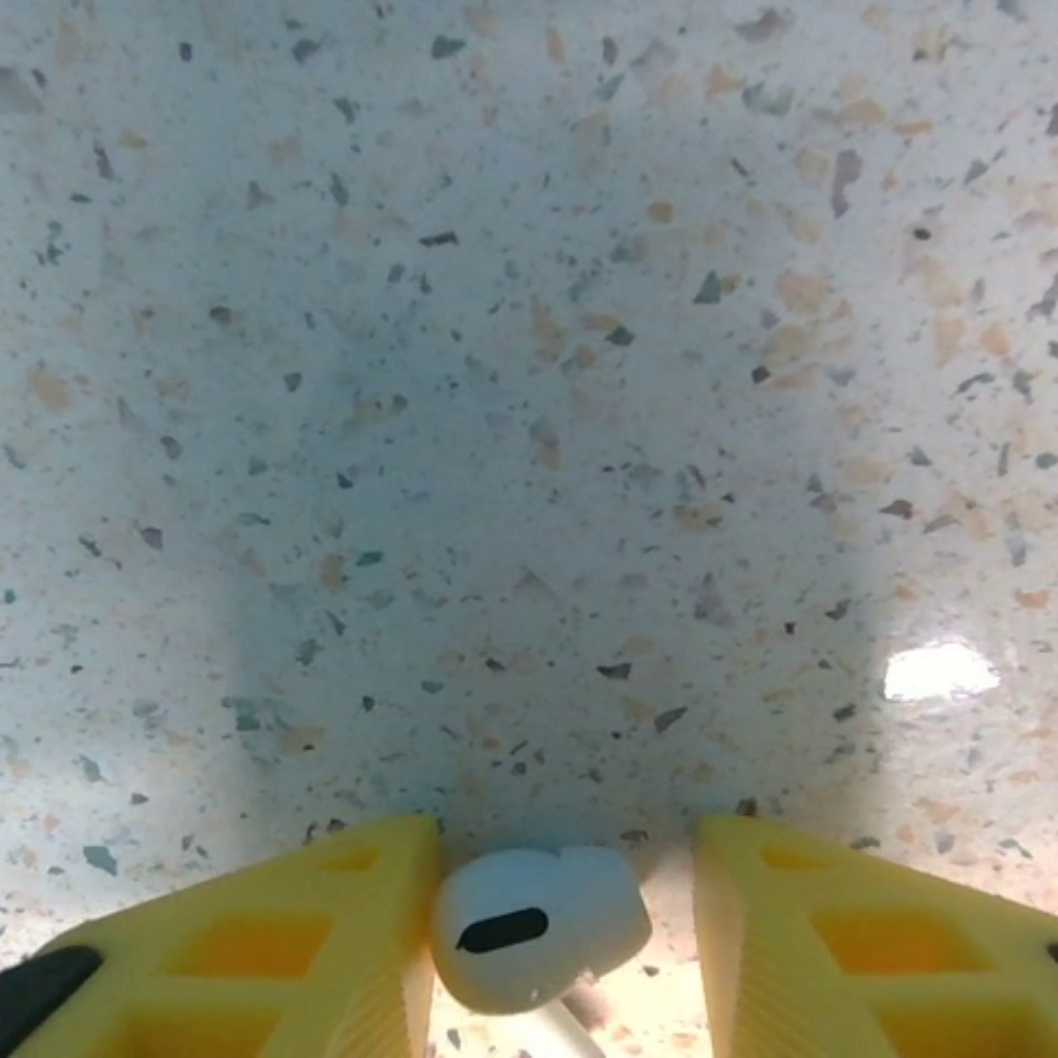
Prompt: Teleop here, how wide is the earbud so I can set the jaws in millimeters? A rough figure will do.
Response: 13 mm

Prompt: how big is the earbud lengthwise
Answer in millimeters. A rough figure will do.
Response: 20 mm

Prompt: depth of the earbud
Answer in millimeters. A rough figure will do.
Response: 76 mm

